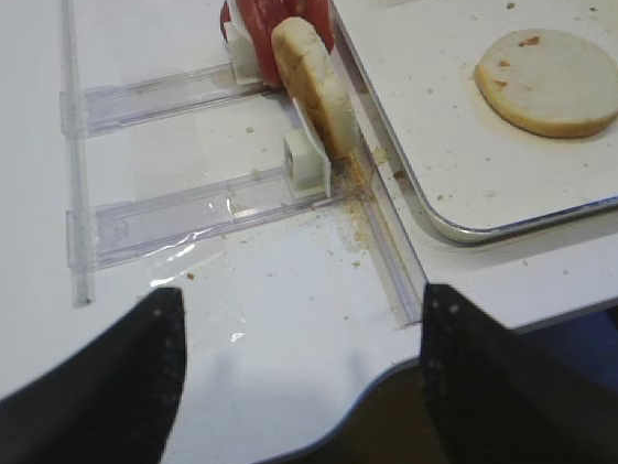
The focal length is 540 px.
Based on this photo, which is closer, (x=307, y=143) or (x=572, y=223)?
(x=307, y=143)

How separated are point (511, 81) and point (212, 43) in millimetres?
215

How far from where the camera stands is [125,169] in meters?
0.342

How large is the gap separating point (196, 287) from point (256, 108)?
13.5 centimetres

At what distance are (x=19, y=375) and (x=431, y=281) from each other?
0.220 m

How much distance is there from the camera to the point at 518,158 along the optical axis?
0.335 meters

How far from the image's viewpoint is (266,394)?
27.2cm

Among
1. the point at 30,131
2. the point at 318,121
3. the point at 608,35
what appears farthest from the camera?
the point at 608,35

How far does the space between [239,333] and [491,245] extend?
149 mm

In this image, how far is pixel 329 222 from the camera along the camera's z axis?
320 mm

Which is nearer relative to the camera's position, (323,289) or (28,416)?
(28,416)

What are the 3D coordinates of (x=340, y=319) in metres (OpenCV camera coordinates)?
(0.017, 0.046, 0.290)

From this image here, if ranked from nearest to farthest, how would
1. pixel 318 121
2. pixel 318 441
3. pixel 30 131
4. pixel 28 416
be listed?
pixel 28 416 → pixel 318 441 → pixel 318 121 → pixel 30 131

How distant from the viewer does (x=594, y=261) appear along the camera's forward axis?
30.3cm

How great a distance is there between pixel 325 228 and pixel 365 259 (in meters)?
0.030

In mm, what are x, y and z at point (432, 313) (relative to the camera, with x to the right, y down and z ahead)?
(25, 16, 111)

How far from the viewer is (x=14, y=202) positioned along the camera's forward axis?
0.332 metres

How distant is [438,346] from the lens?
0.108 metres

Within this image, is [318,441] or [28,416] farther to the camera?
[318,441]

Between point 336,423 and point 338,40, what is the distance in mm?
263

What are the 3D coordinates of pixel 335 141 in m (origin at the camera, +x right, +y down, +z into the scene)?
(0.014, -0.049, 0.288)

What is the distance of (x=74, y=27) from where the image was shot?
41.3 cm

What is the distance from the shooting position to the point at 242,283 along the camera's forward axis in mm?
301
